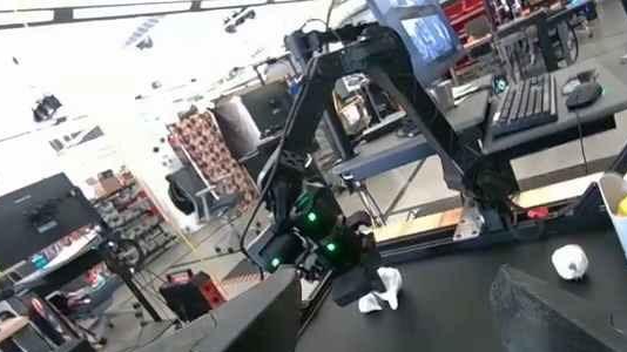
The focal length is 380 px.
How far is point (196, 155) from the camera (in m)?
4.70
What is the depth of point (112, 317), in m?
3.63
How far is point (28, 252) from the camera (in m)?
2.41
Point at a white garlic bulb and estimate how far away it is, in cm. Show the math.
Pixel: (567, 258)
Edges: (563, 246), (578, 278)
Size in pixels = sqrt((578 - 563)^2 + (278 - 246)^2) = 35 px
Physical size ≈ 4.5 cm
Distance = focal length * physical size / size in pixels = 380 * 4.5 / 35 = 48.9 cm
